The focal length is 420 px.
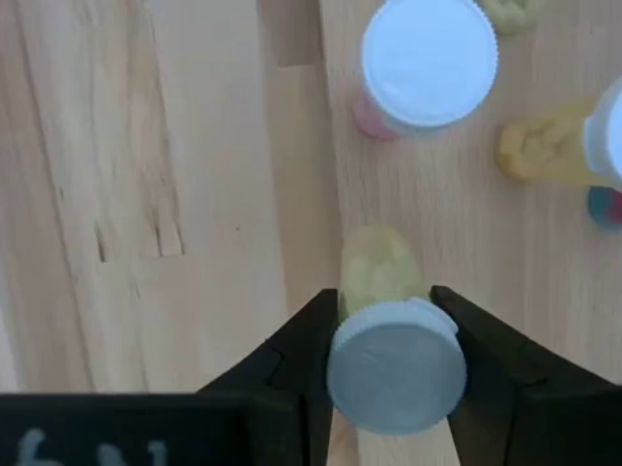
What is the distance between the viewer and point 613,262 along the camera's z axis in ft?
0.468

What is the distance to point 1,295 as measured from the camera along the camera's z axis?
0.202 m

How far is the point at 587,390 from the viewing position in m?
0.055

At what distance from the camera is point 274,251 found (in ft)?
0.635

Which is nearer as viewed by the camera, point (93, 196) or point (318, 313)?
point (318, 313)

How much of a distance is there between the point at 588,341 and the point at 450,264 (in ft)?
0.200

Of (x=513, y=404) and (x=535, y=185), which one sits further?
(x=535, y=185)

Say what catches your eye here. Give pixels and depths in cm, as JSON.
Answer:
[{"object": "pink bottle", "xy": [429, 65], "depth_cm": 7.8}, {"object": "white cap", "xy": [397, 370], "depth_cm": 7.7}]

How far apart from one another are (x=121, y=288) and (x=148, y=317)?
0.060 feet

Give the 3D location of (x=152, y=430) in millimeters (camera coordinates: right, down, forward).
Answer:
(-14, 17, 37)

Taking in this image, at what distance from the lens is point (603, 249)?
0.467 ft

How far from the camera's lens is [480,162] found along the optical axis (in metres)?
0.140

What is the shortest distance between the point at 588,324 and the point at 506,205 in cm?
5.6

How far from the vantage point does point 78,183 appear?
7.59 inches

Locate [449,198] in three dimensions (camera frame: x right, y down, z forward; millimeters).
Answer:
(48, -12, 142)

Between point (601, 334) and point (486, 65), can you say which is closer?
point (486, 65)

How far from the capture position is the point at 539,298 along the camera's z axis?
0.146 m

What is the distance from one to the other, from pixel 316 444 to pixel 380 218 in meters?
0.082
